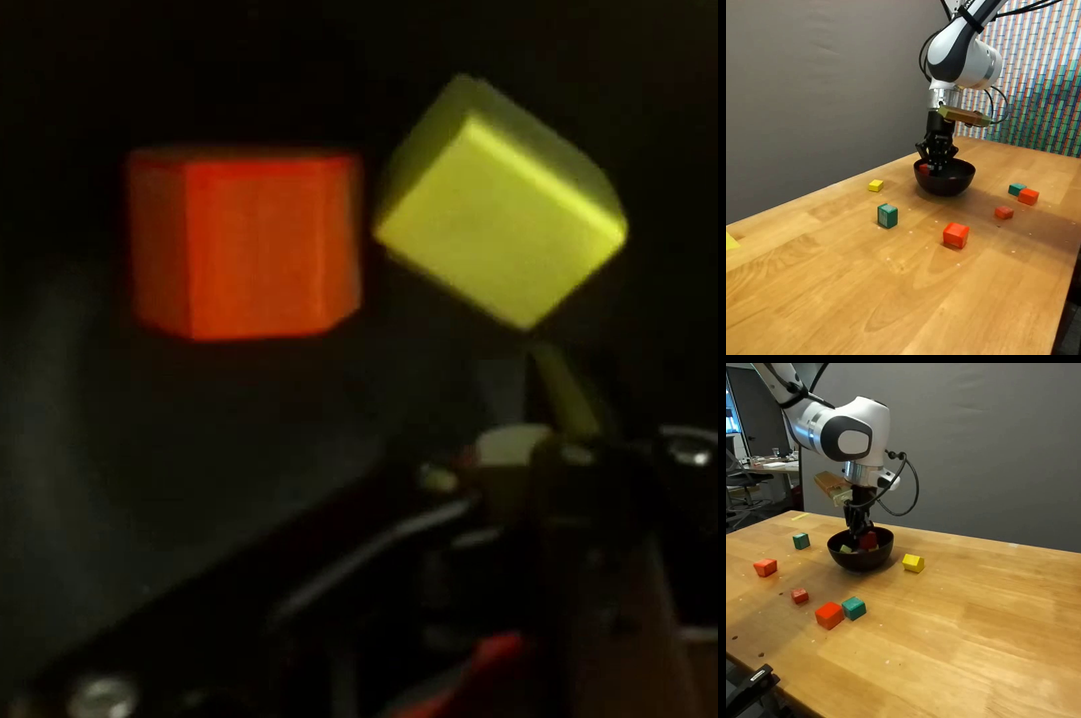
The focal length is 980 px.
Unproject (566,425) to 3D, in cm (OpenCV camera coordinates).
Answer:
(2.9, 0.9, 13.7)

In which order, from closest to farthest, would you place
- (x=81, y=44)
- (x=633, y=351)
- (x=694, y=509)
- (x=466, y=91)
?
1. (x=694, y=509)
2. (x=81, y=44)
3. (x=466, y=91)
4. (x=633, y=351)

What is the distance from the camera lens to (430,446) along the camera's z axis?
7.96 inches

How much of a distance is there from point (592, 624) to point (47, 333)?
0.125 meters

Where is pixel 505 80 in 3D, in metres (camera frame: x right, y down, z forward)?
(0.025, -0.048, 0.166)

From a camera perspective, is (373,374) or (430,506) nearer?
(430,506)

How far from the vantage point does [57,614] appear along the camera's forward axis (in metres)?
0.185

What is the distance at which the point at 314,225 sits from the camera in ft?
0.498

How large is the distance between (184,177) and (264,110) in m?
0.036

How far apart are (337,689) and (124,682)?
2.9cm

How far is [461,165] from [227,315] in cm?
4.3

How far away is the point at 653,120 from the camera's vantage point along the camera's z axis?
0.519ft

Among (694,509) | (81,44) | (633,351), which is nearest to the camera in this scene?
(694,509)

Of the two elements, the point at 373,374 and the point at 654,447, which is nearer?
the point at 654,447

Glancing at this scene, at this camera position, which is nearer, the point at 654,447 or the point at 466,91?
the point at 654,447

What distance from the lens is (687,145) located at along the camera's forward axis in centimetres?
15.8

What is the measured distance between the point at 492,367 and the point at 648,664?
121mm

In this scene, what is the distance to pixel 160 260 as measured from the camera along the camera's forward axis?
155 millimetres

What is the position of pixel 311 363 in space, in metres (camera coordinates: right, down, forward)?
(-0.009, 0.001, 0.196)

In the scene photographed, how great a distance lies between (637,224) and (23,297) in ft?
0.363

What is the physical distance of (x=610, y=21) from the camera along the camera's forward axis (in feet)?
0.481

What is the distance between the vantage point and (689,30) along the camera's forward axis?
14.0 cm

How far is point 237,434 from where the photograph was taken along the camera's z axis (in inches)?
7.74
